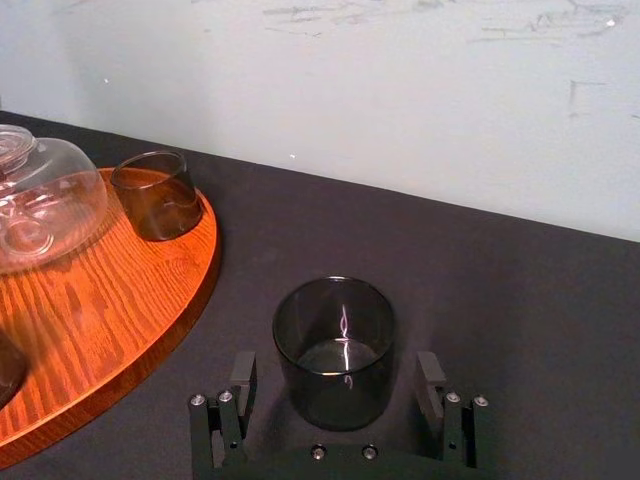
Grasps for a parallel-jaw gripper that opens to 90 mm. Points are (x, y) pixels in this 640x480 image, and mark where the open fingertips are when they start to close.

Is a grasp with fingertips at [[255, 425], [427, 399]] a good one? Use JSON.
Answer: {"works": false, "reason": "slips"}

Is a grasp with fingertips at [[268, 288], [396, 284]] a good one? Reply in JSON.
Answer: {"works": false, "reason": "misses"}

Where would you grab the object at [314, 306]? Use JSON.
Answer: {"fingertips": [[261, 360], [414, 347]]}

